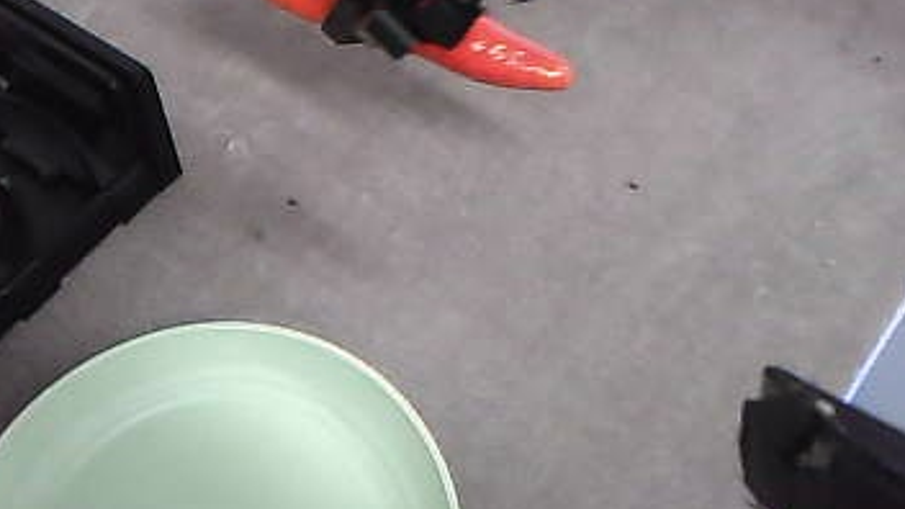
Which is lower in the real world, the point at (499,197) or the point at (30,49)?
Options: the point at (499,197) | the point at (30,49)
the point at (499,197)
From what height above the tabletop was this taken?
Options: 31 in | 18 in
18 in
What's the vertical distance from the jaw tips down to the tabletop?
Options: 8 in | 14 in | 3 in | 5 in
14 in
